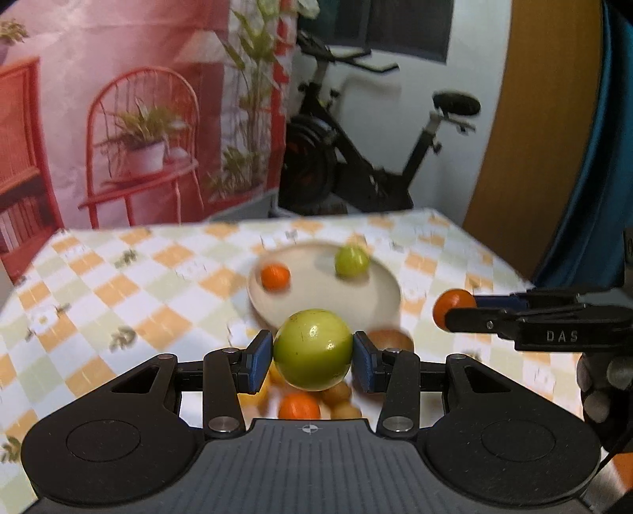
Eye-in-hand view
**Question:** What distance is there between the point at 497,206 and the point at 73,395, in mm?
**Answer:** Best guess: 1066 mm.

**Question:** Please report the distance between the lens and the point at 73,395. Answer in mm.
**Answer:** Its depth is about 211 mm.

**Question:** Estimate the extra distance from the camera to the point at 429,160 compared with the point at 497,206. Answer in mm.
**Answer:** Approximately 577 mm.

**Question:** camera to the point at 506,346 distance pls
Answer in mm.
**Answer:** Approximately 335 mm.

